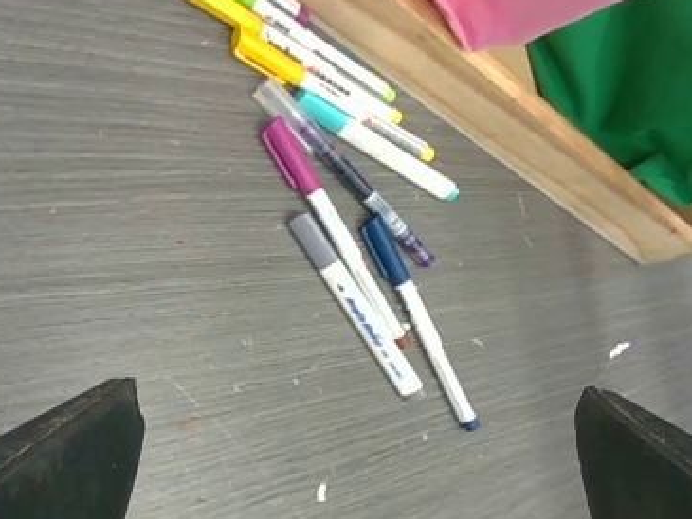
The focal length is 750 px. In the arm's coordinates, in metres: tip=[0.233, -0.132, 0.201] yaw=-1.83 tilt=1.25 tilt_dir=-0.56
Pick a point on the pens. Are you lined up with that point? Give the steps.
Pens: at (330, 224)
Going straight down, the gripper lands at: (36, 443)
Error right in the image ≈ 0.130 m
Error up in the image ≈ 0.120 m
Image right, in the arm's axes = (cos(yaw), sin(yaw)) = (cos(-1.83), sin(-1.83)) = (-0.256, -0.967)
Image up, in the arm's axes = (-sin(yaw), cos(yaw)) = (0.967, -0.256)
Move = error right × image right + error up × image up = 0.130 × (-0.256, -0.967) + 0.120 × (0.967, -0.256) = (0.083, -0.156) m
Goal = tip + move = (0.233, -0.132) + (0.083, -0.156) = (0.316, -0.288) m
Distance to move = √(0.083² + (-0.156)²) = 0.177 m
Lined up (within 0.02 m)? 0.177 ≥ 0.02, so no
